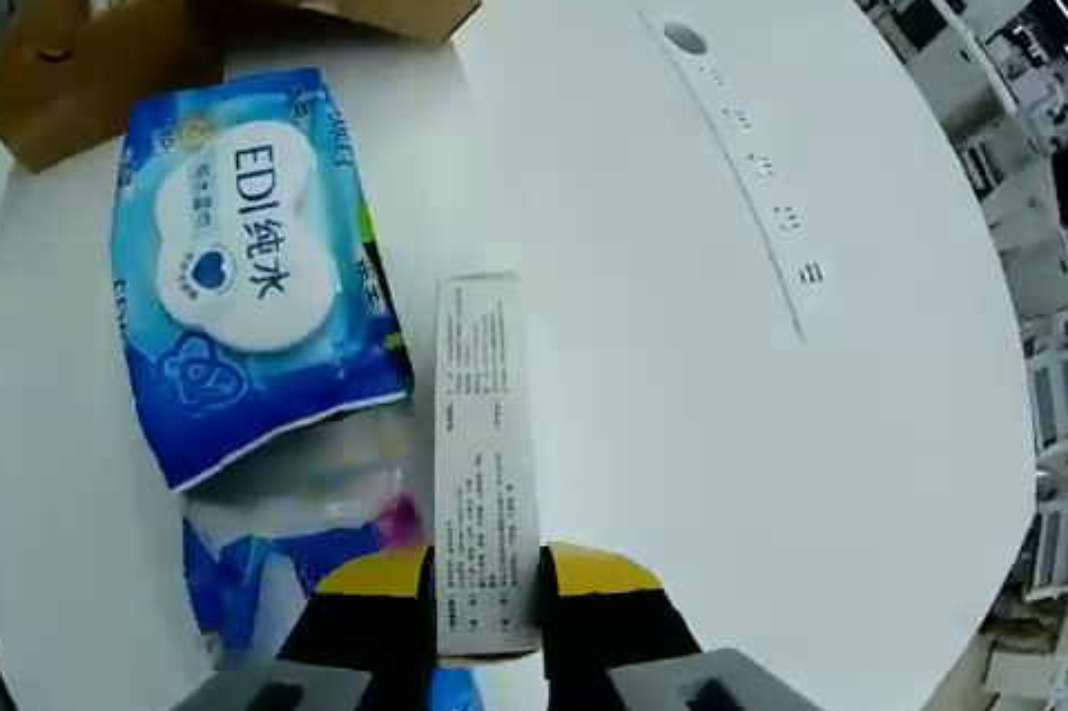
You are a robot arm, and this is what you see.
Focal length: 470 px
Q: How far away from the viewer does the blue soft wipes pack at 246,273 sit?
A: About 16.0cm.
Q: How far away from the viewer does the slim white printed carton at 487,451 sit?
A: About 12.8cm.
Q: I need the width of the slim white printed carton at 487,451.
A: About 2.7cm.
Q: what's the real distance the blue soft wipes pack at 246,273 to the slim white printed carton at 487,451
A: About 11.2cm.
